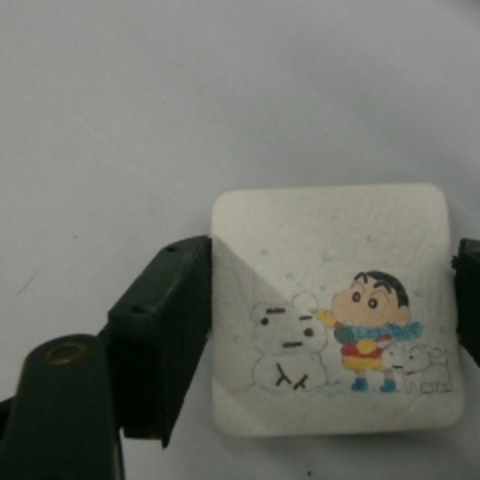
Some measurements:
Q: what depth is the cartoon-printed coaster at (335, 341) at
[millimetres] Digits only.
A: 91
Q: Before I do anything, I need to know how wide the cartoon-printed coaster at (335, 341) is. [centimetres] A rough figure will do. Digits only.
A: 5
